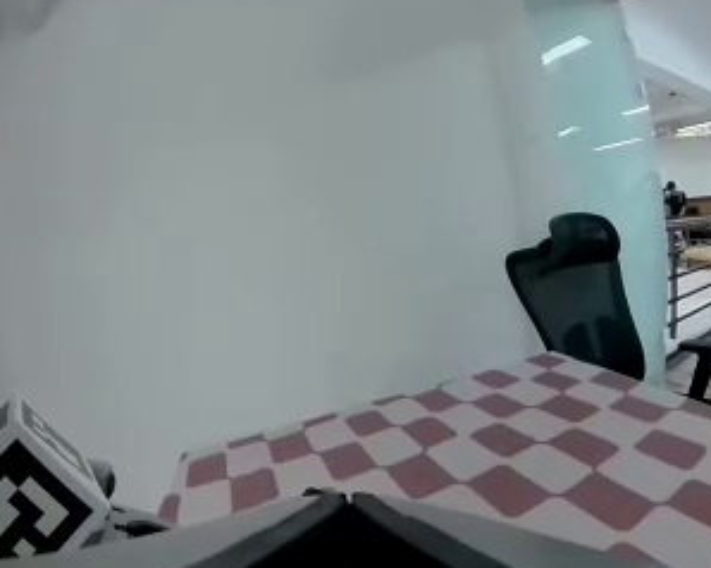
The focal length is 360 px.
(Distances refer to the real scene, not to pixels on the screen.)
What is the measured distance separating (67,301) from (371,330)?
40.02 inches

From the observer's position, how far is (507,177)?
4.523ft

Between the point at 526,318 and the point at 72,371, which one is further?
the point at 526,318

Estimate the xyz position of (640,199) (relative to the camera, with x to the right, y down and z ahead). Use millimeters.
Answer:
(1480, -465, 1599)

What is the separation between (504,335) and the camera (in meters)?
1.42

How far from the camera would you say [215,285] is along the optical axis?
3.618 ft

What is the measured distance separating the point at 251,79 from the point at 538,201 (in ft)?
3.91

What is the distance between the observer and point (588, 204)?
4.907 ft

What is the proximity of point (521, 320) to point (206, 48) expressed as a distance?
155.5 centimetres

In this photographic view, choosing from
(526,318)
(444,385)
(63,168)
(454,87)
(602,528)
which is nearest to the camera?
(602,528)

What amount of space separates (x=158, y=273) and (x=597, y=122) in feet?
6.44

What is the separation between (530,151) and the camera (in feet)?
4.59

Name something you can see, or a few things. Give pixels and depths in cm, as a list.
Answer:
- black office chair [585, 294]: 108.5 cm

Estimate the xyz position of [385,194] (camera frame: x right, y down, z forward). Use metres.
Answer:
(0.104, -0.312, 1.244)

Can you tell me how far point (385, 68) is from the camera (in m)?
1.21

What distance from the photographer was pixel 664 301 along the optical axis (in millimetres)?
1702

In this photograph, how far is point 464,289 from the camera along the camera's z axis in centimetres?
135.0

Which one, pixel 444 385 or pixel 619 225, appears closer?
pixel 444 385
